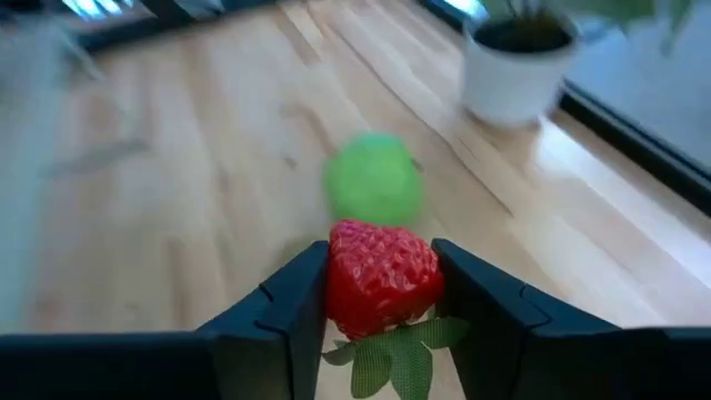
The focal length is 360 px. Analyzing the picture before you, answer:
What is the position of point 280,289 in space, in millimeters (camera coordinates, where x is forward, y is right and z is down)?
(73, -15, 19)

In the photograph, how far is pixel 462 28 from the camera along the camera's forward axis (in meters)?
0.483

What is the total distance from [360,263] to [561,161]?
0.304m

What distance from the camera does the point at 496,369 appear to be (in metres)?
0.071

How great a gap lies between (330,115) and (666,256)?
321 mm

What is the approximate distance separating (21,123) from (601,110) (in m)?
0.450

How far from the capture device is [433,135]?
1.202ft

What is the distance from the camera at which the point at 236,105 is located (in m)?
0.437

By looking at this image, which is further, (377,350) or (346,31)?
(346,31)

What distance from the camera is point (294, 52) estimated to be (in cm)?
50.1

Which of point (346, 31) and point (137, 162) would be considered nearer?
point (137, 162)

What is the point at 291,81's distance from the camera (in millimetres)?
455

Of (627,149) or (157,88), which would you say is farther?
(157,88)

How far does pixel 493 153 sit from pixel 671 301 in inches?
6.72

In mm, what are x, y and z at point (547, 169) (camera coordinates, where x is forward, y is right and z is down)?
(322, 174, -26)

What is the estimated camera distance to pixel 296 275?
0.080 meters

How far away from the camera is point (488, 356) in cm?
7.4

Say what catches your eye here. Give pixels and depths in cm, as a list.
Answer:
- small red strawberry (382, 278): 8.9 cm
